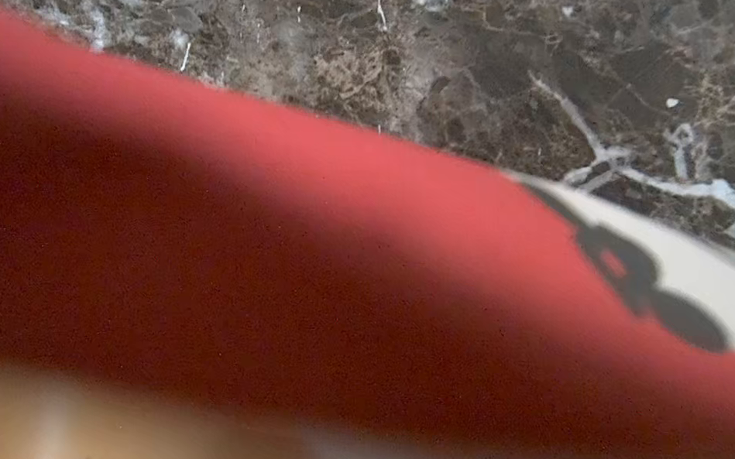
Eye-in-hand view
Give the 3D distance separating pixel (x=728, y=159) and pixel (x=475, y=74).
[A] 20 centimeters
[B] 72 centimeters
[C] 11 centimeters
[D] 38 centimeters

[C] 11 centimeters

Work out how far pixel (x=571, y=166) is from the camera's viewpoint.
[A] 23 centimeters
[B] 47 centimeters
[C] 95 centimeters

[A] 23 centimeters

How far into the scene is pixel (x=728, y=159), counting from the camera?
[A] 23 centimeters
[B] 15 centimeters
[C] 35 centimeters

[A] 23 centimeters

For this image, is pixel (x=101, y=24) less than 50 centimeters away from the camera?
[A] Yes
[B] No

[A] Yes

Where along the depth axis is pixel (x=408, y=16), counting from the camera?
[A] 24 centimeters
[B] 12 centimeters
[C] 6 centimeters

[A] 24 centimeters

Measure how far pixel (x=101, y=24) and pixel (x=571, y=166) are from each other.
[A] 23 centimeters
[B] 39 centimeters

[A] 23 centimeters

distance from camera to pixel (x=512, y=3)?
[A] 24 centimeters
[B] 44 centimeters

[A] 24 centimeters

